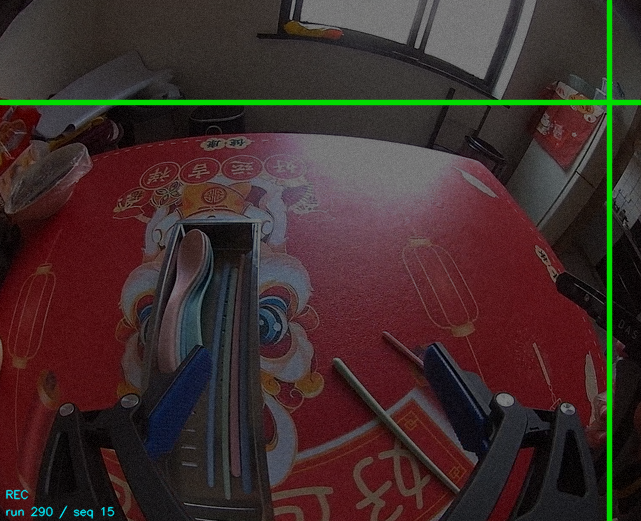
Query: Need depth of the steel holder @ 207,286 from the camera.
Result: about 24.0 cm
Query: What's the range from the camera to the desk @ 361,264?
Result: about 31.2 cm
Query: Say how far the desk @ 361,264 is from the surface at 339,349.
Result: about 11.3 cm
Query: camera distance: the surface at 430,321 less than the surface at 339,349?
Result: no
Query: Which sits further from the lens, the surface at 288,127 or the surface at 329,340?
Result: the surface at 288,127
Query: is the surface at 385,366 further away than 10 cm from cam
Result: yes
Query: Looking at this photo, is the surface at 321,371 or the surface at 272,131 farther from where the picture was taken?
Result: the surface at 272,131
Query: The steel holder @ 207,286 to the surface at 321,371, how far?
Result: about 13.6 cm
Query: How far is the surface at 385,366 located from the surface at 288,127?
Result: about 120.9 cm
